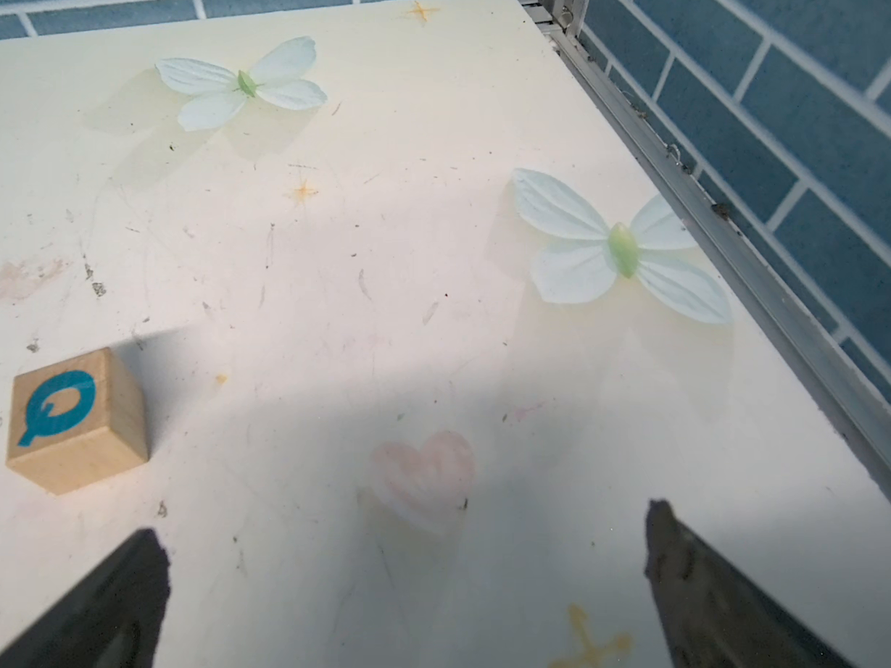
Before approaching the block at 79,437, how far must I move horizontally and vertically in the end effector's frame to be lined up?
left 97 millimeters / down 23 millimeters

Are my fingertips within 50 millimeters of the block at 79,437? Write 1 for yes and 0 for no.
0

